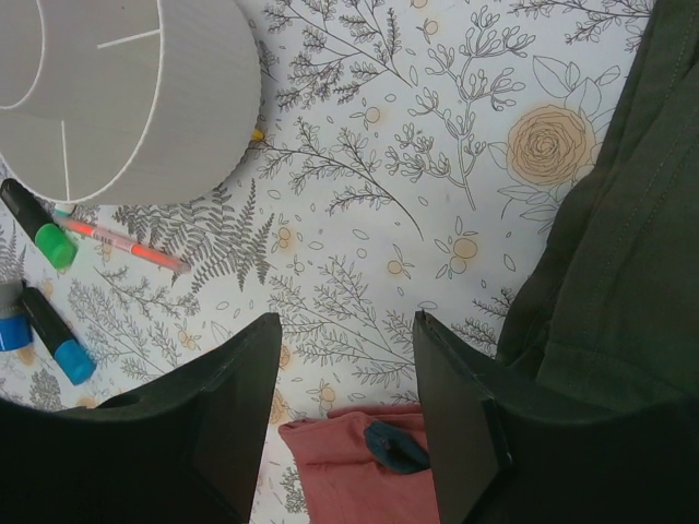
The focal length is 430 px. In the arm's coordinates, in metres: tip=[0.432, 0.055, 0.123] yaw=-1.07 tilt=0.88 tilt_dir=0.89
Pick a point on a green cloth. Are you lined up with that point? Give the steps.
Green cloth: at (624, 217)
Where the gripper would land if lowered straight down: (425, 286)
Gap right in the image ≈ 0.092 m
Gap up in the image ≈ 0.037 m
Image right, in the arm's axes = (cos(yaw), sin(yaw)) = (cos(-1.07), sin(-1.07)) = (0.480, -0.877)
Image up, in the arm's axes = (-sin(yaw), cos(yaw)) = (0.877, 0.480)
Move = gap right * image right + gap up * image up = 0.092 * (0.480, -0.877) + 0.037 * (0.877, 0.480) = (0.077, -0.063) m
New position = tip + move = (0.432, 0.055) + (0.077, -0.063) = (0.509, -0.008) m
Length of the move = sqrt(0.077^2 + (-0.063)^2) = 0.099 m
Lined up (within 0.02 m)? 0.099 >= 0.02, so no
